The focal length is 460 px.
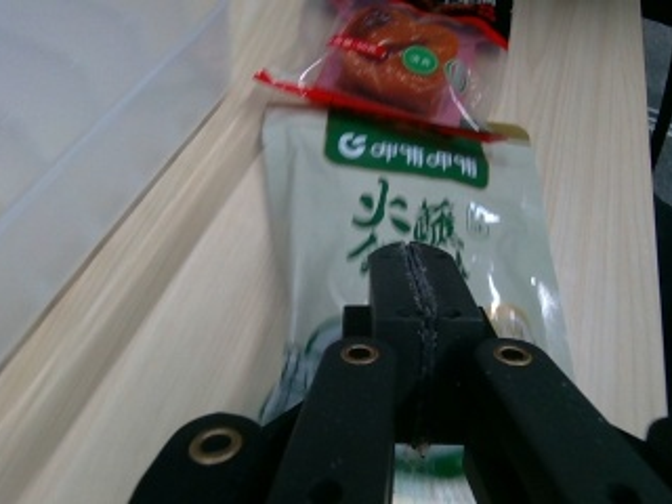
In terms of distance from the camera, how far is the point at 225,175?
0.655 ft

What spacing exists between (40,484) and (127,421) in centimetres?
2.7

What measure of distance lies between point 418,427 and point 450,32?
0.661 feet

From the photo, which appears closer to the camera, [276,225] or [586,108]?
[276,225]

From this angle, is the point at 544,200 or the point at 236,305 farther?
the point at 544,200

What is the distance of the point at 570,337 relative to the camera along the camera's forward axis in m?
0.169

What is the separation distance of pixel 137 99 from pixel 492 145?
0.499 feet

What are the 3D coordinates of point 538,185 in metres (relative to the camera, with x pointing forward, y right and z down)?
(0.205, 0.094, -0.031)

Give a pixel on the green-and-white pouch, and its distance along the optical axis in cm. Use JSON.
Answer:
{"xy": [416, 211], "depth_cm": 18.7}

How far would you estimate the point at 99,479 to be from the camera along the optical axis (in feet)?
0.462

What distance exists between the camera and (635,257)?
0.620 feet

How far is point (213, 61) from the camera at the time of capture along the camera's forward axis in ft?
0.634

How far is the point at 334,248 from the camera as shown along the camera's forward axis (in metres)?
0.167

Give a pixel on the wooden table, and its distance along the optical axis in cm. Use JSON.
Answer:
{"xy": [131, 347], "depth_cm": 16.1}

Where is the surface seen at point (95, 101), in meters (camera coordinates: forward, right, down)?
(0.152, -0.078, -0.049)

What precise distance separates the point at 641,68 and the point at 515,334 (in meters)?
0.204

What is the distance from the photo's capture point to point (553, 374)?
0.062 meters

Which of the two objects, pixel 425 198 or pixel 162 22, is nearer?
pixel 162 22

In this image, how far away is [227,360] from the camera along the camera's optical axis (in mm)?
160
